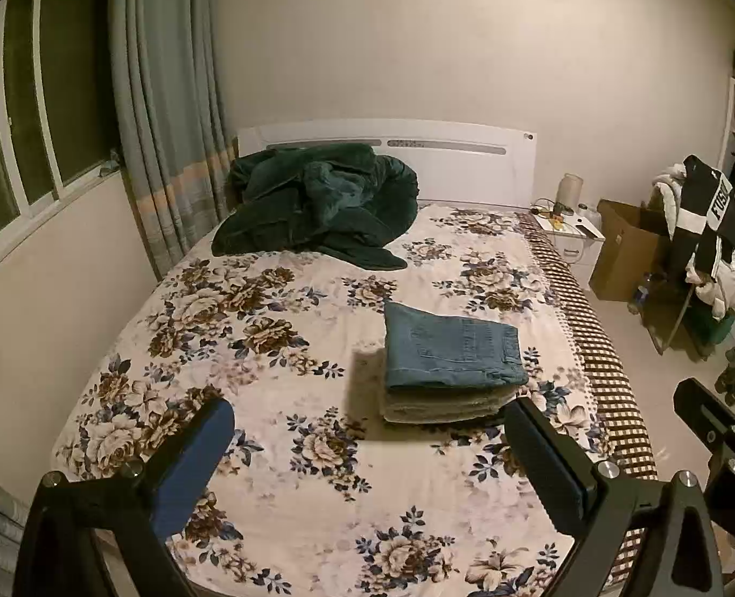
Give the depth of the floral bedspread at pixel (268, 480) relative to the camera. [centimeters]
63.8 centimeters.
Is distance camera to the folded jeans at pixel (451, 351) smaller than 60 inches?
Yes.
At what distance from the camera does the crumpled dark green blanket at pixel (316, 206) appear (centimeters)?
138.7 centimeters.
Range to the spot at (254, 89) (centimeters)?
185.5 centimeters.
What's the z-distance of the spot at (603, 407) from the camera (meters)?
0.728 meters.
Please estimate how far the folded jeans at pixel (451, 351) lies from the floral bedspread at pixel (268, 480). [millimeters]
488 millimeters.
